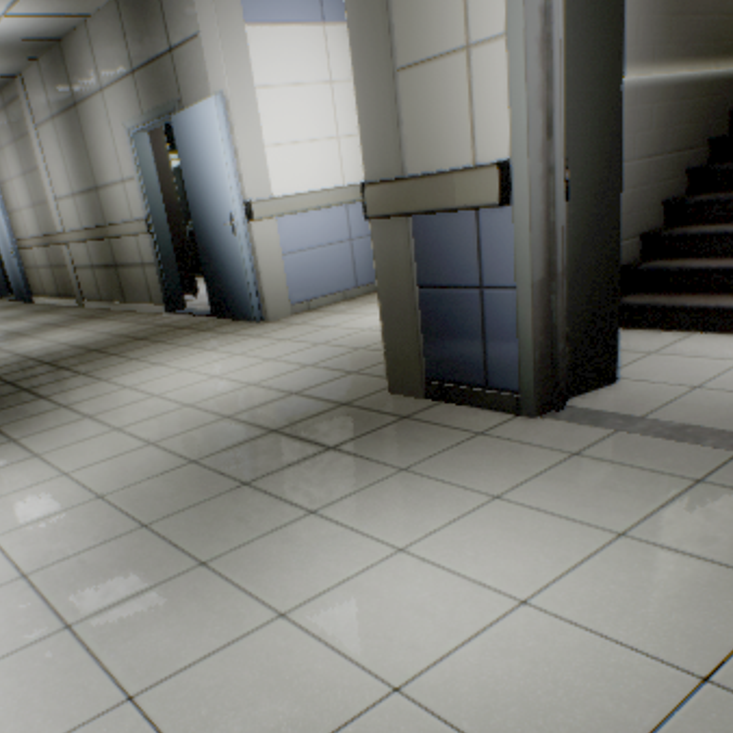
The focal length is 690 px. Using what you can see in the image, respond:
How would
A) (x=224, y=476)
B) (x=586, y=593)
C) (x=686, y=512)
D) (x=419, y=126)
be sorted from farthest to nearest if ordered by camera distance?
(x=419, y=126), (x=224, y=476), (x=686, y=512), (x=586, y=593)

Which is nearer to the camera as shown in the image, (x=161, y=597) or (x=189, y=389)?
(x=161, y=597)

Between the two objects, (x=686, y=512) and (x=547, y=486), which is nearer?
(x=686, y=512)

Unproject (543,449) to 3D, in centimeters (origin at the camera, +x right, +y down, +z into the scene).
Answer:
(75, 38, 301)

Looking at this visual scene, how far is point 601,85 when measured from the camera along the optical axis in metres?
3.35

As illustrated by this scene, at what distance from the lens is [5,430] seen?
449 centimetres

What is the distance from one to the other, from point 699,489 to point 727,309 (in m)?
2.20

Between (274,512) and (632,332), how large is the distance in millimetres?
3017

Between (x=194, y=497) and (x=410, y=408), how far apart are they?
135 cm

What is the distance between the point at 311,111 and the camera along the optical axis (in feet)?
24.1

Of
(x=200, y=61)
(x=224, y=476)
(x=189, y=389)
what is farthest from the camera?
(x=200, y=61)

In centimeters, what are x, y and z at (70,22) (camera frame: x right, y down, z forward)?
(-339, -379, 840)

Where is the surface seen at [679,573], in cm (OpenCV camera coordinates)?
(89, 61, 199)

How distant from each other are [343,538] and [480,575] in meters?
0.55

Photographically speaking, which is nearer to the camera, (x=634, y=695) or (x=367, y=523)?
(x=634, y=695)

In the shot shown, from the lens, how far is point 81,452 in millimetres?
3810

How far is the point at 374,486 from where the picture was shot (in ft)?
9.34

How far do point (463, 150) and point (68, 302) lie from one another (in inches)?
392

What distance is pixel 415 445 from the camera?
3.25m

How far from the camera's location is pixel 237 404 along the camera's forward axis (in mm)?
4349

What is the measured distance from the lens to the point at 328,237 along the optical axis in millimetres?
7629

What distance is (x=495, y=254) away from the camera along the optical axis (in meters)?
3.39

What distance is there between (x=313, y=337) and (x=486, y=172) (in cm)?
307
